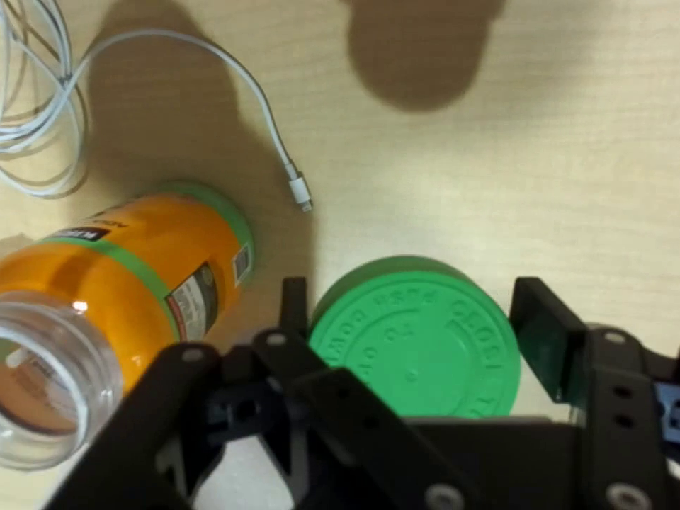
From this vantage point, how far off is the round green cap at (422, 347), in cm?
It's about 16.6 centimeters away.
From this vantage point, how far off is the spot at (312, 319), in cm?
It's about 17.1 centimeters away.
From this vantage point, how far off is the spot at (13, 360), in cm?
It's about 20.1 centimeters away.
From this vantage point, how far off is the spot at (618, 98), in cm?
It's about 29.3 centimeters away.
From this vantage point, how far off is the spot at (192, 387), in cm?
It's about 10.1 centimeters away.
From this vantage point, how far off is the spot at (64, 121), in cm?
It's about 32.7 centimeters away.
